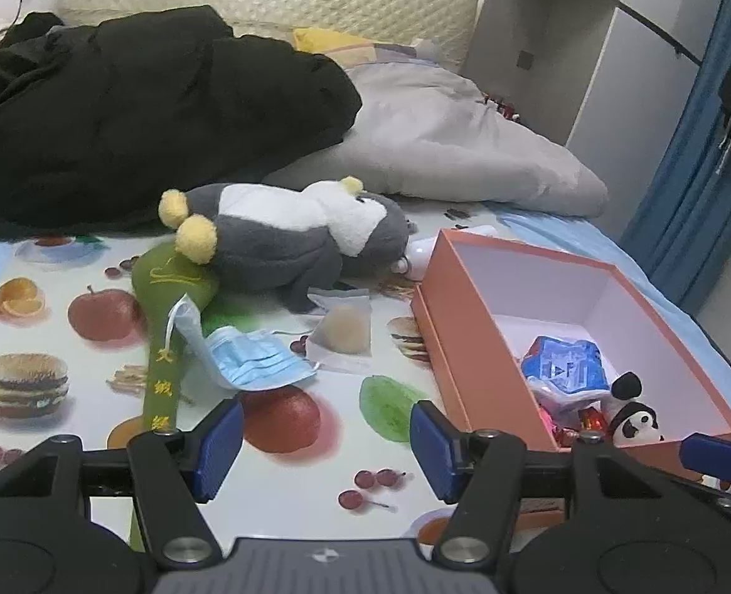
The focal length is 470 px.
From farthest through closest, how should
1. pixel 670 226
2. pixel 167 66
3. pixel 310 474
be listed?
pixel 670 226 > pixel 167 66 > pixel 310 474

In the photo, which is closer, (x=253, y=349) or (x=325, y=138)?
(x=253, y=349)

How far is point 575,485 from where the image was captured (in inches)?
3.04

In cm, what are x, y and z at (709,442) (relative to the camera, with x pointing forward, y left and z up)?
(18.4, -17.7, -7.3)

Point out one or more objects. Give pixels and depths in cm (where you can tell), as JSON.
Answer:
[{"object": "long green pouch", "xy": [160, 367], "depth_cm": 39.3}, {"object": "glossy fruit-print sheet", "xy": [24, 432], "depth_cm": 31.8}, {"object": "clear sachet", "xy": [344, 330]}, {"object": "big fuzzy grey penguin plush", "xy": [291, 234], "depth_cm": 52.8}, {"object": "pleated blue face mask", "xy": [253, 359], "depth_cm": 47.0}]

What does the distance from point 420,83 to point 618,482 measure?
4.996 feet

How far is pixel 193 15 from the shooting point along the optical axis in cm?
77.4

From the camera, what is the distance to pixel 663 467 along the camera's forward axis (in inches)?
14.30

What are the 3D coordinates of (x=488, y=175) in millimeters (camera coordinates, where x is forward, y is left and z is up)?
(927, -256, 249)

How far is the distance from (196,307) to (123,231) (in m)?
0.26

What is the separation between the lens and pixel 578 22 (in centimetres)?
178.4

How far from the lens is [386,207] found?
63.3 centimetres

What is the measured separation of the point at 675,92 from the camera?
1.89 m

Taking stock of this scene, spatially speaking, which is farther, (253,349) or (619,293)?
(619,293)

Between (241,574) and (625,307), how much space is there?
0.70 metres

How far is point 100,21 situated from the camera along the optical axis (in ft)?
4.84

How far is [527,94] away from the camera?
7.193 feet

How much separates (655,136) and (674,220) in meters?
0.46
